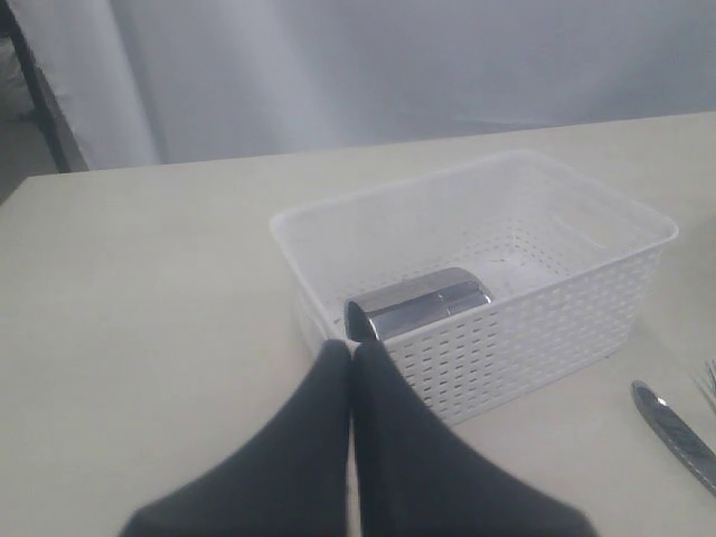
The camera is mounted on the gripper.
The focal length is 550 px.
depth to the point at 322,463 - 6.8 cm.
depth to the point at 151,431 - 33.7 cm.
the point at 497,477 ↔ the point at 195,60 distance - 70.4 cm.
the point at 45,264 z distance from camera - 49.8 cm.
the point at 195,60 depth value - 68.5 cm.
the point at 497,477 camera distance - 6.4 cm.
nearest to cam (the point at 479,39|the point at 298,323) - The point at 298,323.
